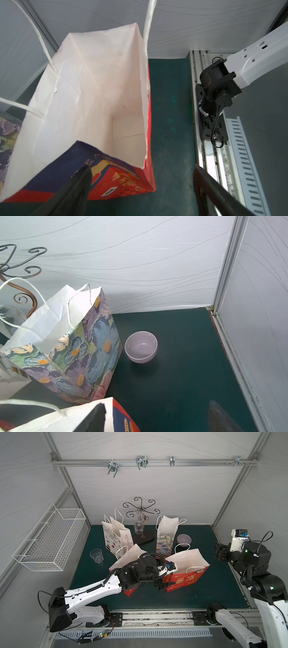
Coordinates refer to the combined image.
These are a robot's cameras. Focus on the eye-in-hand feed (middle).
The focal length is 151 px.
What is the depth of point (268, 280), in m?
0.424
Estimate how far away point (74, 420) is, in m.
0.227
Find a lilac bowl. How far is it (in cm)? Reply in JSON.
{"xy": [140, 346], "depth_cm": 57.5}
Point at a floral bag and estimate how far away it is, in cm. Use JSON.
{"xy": [64, 343], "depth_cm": 30.4}
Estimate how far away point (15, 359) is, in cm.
30.0
